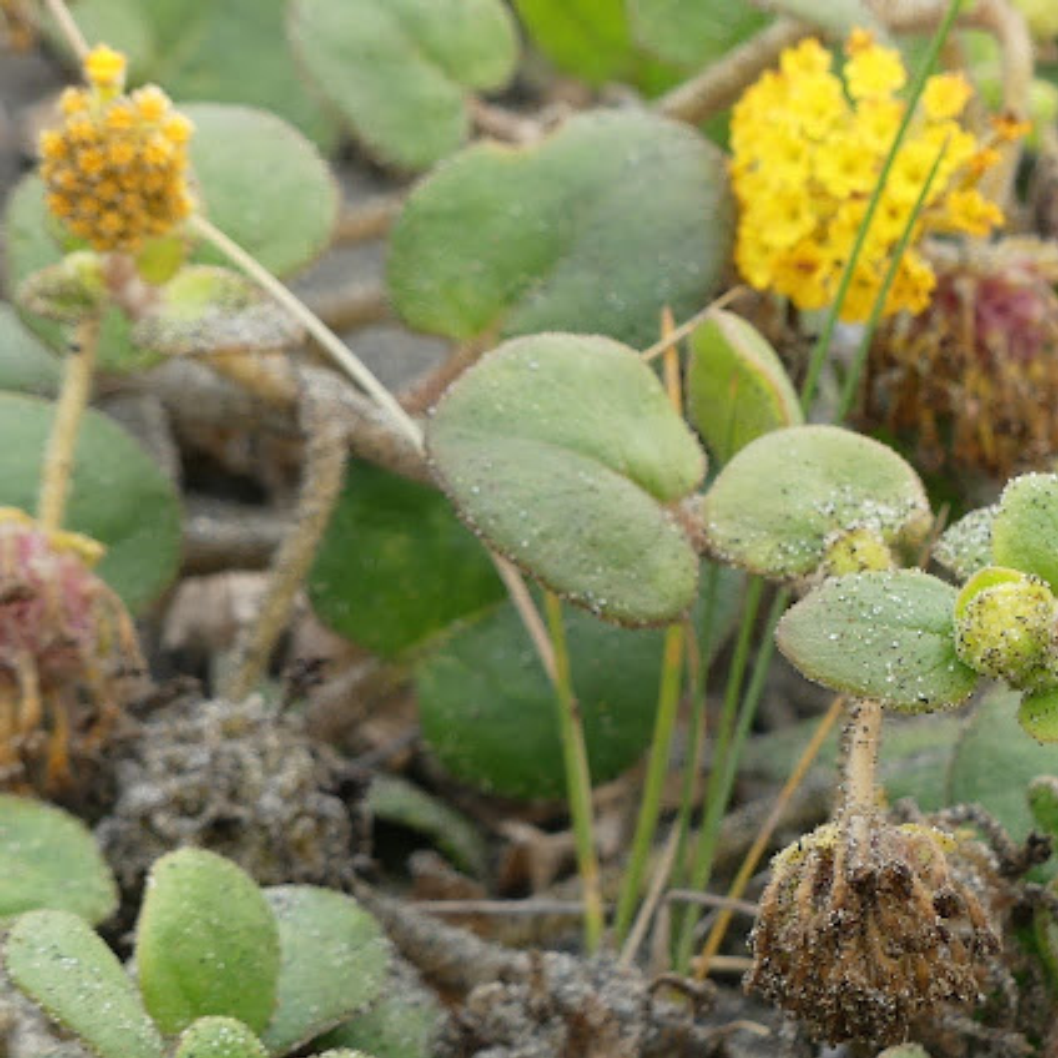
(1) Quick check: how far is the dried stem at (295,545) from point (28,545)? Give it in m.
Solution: 0.035 metres.
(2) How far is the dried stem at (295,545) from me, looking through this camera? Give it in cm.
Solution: 35.1 centimetres.
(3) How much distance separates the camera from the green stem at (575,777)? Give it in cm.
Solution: 33.7 centimetres.
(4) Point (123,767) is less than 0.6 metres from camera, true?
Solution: Yes.
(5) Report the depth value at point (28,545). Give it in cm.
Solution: 32.7 centimetres.
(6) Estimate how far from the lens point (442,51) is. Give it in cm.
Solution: 39.4 centimetres.
